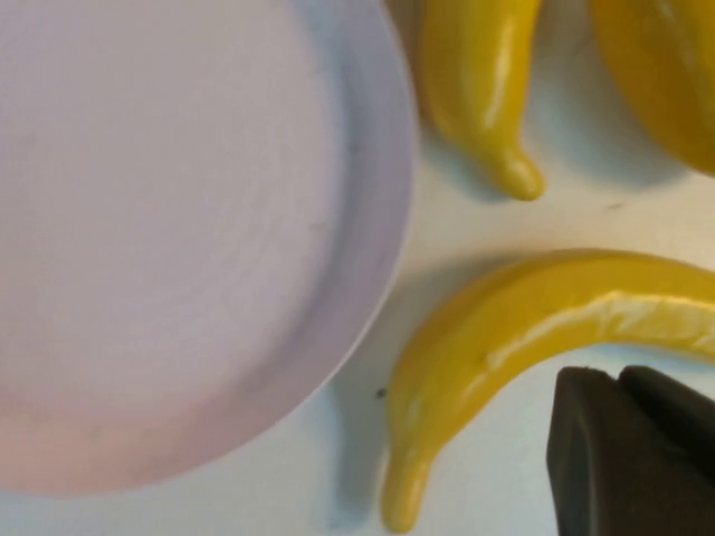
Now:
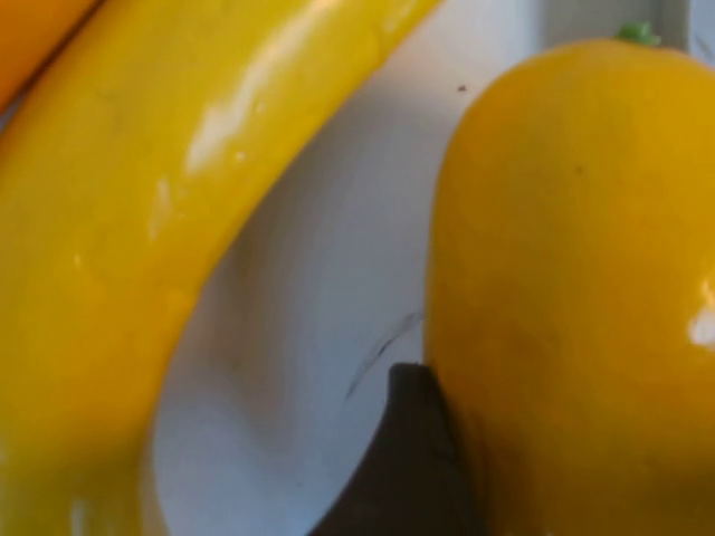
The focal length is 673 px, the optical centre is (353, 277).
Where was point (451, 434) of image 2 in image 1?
on the gripper
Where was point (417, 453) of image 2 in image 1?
on the gripper
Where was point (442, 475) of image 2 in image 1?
on the gripper
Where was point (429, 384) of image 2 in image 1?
on the gripper
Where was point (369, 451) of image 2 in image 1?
on the gripper
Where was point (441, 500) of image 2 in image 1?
on the gripper
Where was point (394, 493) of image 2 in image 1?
on the gripper
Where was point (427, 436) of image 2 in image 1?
on the gripper
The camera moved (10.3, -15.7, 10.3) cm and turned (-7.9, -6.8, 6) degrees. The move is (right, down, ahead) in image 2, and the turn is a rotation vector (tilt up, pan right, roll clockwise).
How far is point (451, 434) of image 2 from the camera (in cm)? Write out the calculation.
Match in image 1: it moves with the camera, so can't triangulate
Depth by eye ≈ 9.4 cm
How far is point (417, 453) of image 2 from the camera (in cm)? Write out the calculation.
Match in image 1: it moves with the camera, so can't triangulate
Depth by eye ≈ 8.2 cm
